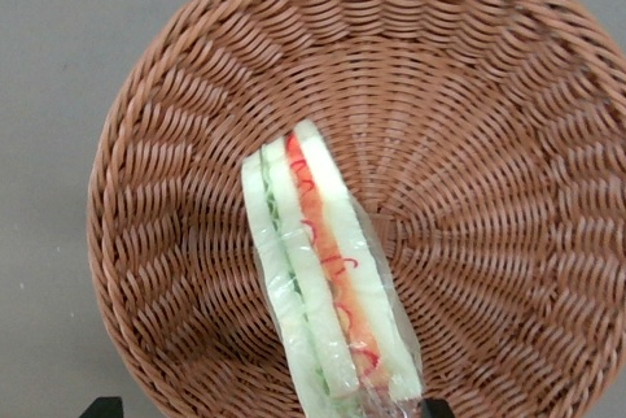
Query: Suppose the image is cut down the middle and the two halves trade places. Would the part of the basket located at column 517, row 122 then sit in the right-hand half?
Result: no
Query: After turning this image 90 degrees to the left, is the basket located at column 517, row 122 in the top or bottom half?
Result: top
